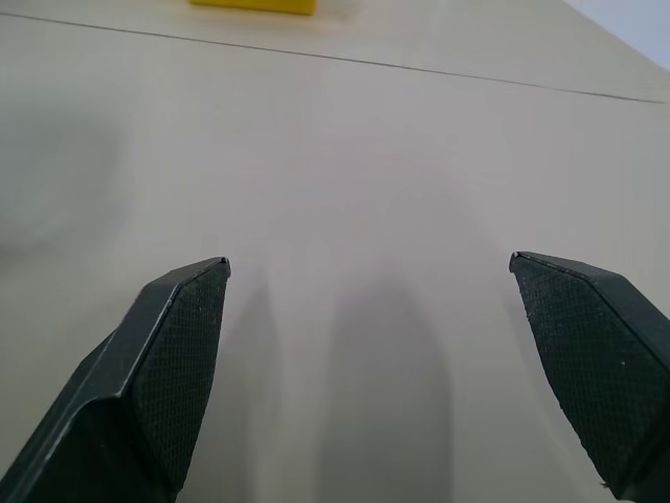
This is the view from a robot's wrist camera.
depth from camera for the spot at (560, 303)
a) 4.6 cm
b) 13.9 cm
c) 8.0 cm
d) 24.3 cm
c

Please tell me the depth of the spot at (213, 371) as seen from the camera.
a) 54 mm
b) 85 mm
b

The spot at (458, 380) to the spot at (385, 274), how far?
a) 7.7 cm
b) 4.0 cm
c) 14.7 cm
b

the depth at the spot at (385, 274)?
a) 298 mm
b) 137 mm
b

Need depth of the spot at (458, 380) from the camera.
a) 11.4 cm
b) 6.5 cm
a

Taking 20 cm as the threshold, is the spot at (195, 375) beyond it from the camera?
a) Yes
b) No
b

